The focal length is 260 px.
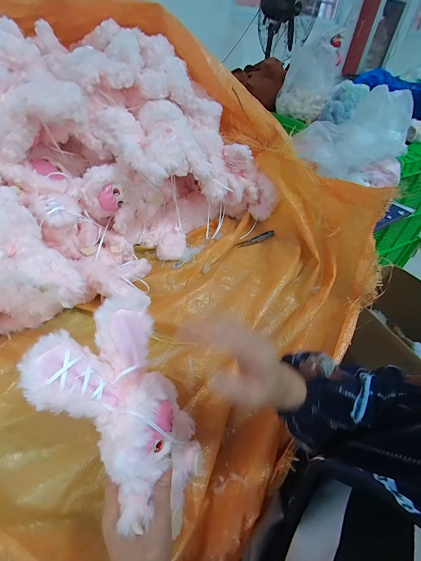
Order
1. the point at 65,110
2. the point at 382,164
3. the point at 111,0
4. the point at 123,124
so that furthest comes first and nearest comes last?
the point at 382,164
the point at 111,0
the point at 123,124
the point at 65,110

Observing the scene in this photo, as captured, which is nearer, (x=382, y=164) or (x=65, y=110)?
(x=65, y=110)

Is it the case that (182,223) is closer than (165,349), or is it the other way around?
(165,349)

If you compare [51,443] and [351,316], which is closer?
[51,443]

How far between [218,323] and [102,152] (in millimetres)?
351

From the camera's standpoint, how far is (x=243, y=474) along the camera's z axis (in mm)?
334

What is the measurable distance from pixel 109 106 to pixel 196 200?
0.786ft

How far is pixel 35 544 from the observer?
255mm

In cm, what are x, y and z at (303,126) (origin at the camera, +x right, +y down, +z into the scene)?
(36.4, -60.2, 100.6)

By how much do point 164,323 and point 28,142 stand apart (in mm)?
330

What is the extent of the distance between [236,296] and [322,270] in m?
0.206

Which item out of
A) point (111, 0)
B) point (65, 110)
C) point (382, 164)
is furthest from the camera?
point (382, 164)

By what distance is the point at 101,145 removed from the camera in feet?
1.409

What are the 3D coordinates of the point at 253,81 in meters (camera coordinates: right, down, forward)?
(0.182, -0.842, 1.091)

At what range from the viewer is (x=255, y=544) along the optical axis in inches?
11.91

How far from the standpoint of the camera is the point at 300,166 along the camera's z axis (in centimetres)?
52.4

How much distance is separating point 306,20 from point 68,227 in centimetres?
201.5

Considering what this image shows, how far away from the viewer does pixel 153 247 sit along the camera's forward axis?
536 mm

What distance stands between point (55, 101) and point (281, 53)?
1.906m

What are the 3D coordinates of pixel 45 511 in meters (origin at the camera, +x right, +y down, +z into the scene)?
(-0.179, 0.251, 0.280)

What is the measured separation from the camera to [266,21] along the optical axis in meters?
1.545

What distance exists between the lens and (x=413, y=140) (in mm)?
962

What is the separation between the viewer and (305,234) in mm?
534
